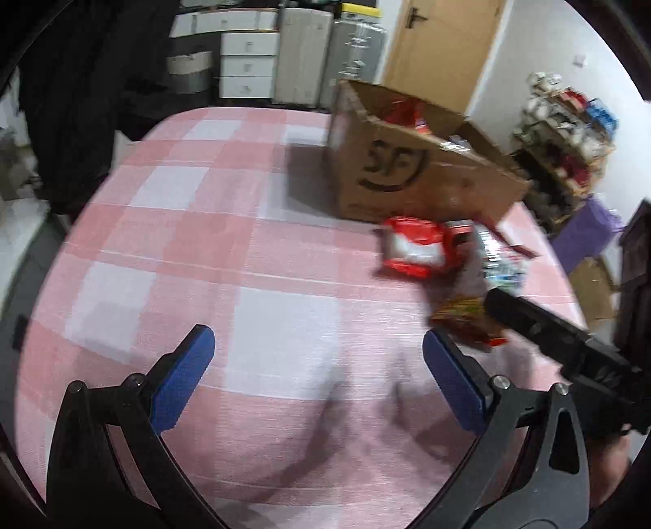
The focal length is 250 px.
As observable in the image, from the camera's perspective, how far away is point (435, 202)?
0.829 feet

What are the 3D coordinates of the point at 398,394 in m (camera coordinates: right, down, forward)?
(0.065, 0.111, 0.177)

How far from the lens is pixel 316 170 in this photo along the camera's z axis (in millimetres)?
350

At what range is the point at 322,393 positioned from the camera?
17.1cm

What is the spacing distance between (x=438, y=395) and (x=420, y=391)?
0.02 metres

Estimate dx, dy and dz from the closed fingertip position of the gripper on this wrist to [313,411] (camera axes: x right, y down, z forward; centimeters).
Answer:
(-0.4, 7.8, 3.1)

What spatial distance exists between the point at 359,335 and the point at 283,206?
0.17 metres

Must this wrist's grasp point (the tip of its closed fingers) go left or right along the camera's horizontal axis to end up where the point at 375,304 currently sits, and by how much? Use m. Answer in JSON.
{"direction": "right", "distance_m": 0.052}

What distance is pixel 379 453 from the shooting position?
0.14 metres

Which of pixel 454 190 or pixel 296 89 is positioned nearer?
pixel 454 190

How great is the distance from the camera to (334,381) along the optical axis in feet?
0.59

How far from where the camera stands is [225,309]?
0.20 m

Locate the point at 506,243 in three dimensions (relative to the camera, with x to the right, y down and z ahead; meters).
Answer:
(0.174, -0.014, 0.186)

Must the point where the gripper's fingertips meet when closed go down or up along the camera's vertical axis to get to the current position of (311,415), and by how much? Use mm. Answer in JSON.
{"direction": "down", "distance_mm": 80}

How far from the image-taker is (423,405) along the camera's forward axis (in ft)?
0.56

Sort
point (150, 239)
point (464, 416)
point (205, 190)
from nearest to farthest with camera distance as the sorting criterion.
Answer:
1. point (464, 416)
2. point (150, 239)
3. point (205, 190)

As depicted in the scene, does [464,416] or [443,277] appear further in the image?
[443,277]

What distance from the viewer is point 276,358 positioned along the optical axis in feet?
0.60

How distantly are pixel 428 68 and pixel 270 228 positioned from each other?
2.82 meters

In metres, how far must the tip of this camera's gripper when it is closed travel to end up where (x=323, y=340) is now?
0.08

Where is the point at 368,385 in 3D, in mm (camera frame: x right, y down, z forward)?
(39, 101, 180)

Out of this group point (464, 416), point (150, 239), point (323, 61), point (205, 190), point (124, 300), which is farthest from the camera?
point (323, 61)

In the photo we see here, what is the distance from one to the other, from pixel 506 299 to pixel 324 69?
1945 mm

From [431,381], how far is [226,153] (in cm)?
39.9

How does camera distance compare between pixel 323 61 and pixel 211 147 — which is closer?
pixel 211 147

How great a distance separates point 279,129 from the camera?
427mm

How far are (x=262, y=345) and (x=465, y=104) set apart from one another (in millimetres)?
3301
